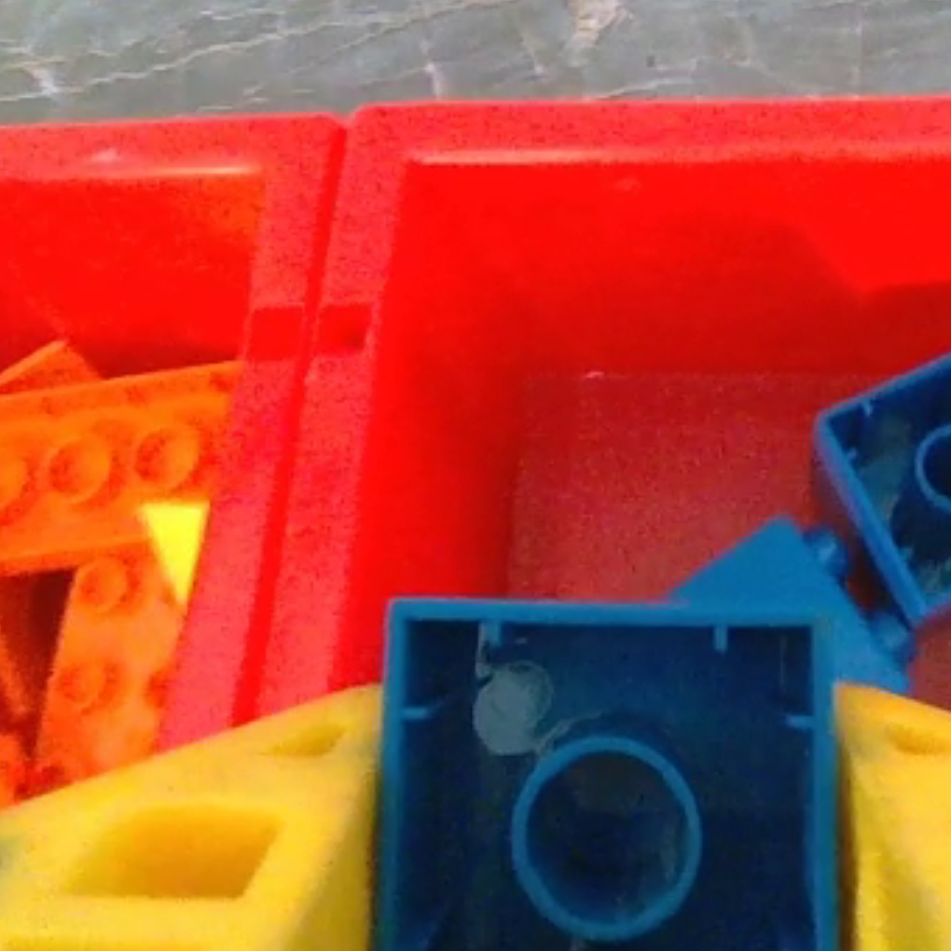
Prompt: Suppose a pointer is wrongly resting on the orange lego at (26, 482) instead of the blue plastic brick at (611, 804). To fix it, should it slide right or left in the picture?
Response: right

Prompt: To put a marker next to the orange brick at (118, 630) on the side farthest from the blue plastic brick at (611, 804), should it go on the right or left of the orange brick at (118, 630) in the photo?
Response: left

Prompt: If a sonar at the camera pinged, whose echo would come back last, the blue plastic brick at (611, 804) or the orange brick at (118, 630)?
Response: the orange brick

Prompt: Someone ordered these by distance from the lens, farthest first: the blue plastic brick at (611, 804), then the orange lego at (26, 482). Is that wrong or correct?
Response: wrong

